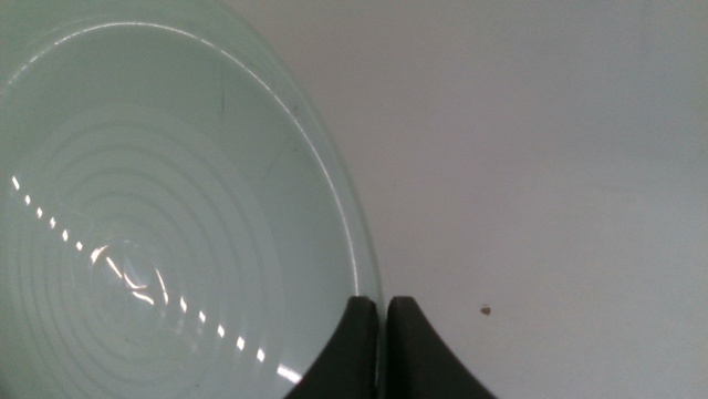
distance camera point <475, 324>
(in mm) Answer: 173
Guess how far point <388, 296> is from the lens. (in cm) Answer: 18.1
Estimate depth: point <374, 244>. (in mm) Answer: 180
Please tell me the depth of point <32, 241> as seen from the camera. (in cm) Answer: 16.8
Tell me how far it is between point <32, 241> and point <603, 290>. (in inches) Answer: 7.4
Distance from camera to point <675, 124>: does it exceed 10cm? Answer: yes
